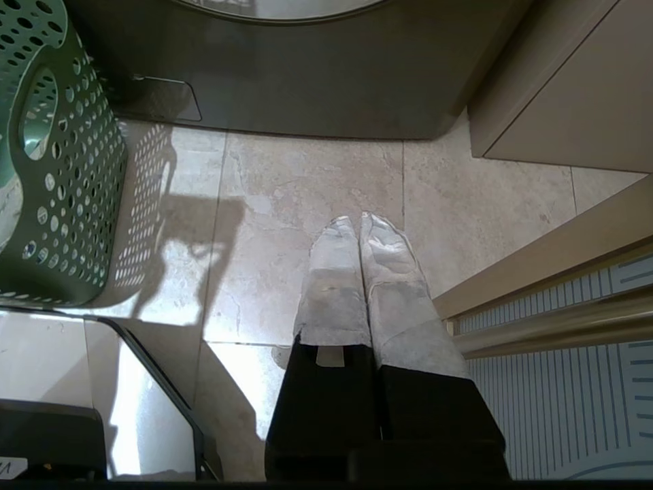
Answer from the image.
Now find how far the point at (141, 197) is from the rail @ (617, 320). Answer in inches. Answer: approximately 29.1 inches
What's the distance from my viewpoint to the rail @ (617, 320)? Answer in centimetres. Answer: approximately 20.7 centimetres
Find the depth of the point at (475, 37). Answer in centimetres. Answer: approximately 57.3 centimetres
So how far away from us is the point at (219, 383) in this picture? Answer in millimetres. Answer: approximately 692 millimetres
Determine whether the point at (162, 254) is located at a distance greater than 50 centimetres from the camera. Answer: yes
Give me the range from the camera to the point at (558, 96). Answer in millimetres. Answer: approximately 649 millimetres
